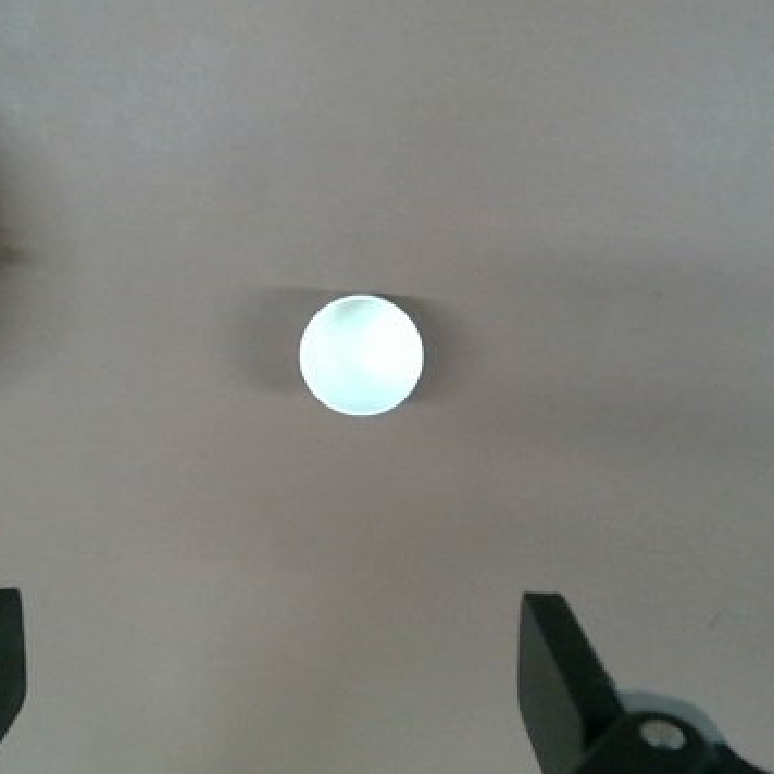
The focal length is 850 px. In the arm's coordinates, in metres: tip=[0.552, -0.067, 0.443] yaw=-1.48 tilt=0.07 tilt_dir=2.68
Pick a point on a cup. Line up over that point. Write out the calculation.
Cup: at (364, 348)
Where the gripper would land: (330, 331)
Offset right in the image ≈ 0.022 m
Offset up in the image ≈ -0.012 m
Image right, in the arm's axes = (cos(yaw), sin(yaw)) = (cos(-1.48), sin(-1.48)) = (0.091, -0.996)
Image up, in the arm's axes = (-sin(yaw), cos(yaw)) = (0.996, 0.091)
Move = offset right * image right + offset up * image up = 0.022 * (0.091, -0.996) + (-0.012) * (0.996, 0.091) = (-0.010, -0.023) m
Target = tip + move = (0.552, -0.067) + (-0.010, -0.023) = (0.542, -0.090) m
Distance to move = sqrt((-0.010)^2 + (-0.023)^2) = 0.025 m
Lined up to begin with (within 0.02 m)? 0.025 >= 0.02, so no
